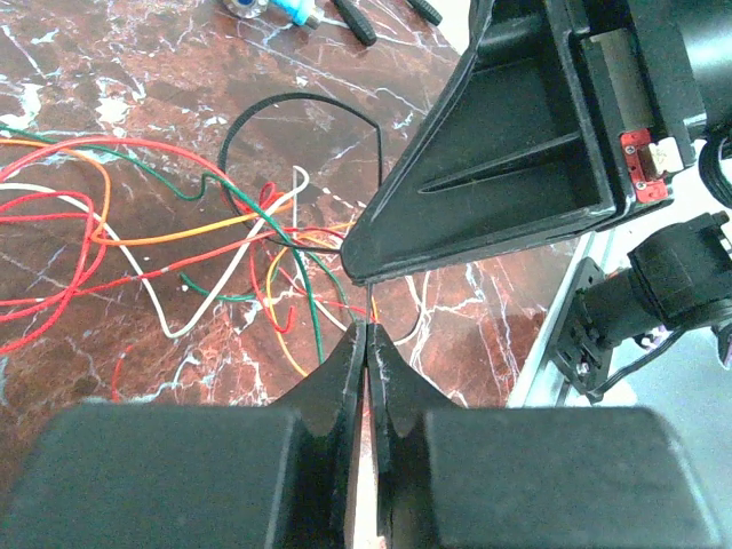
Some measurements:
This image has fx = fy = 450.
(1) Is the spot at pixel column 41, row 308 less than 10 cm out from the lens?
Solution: no
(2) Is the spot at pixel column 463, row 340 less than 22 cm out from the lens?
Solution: no
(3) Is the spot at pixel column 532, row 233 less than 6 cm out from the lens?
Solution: no
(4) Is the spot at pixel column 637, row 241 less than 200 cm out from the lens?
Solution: yes
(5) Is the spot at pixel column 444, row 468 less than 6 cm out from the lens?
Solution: yes
